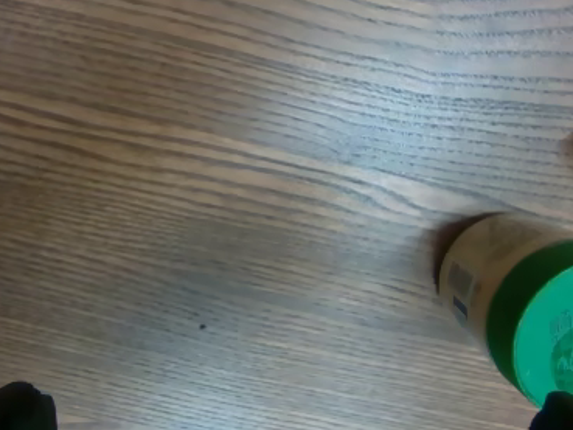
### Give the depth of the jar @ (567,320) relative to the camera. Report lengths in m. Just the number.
0.177

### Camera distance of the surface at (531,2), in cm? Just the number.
23.8

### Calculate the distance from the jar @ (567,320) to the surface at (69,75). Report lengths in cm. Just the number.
23.3

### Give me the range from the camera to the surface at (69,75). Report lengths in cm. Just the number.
23.6

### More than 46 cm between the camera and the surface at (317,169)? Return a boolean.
false

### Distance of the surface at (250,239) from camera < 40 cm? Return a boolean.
true

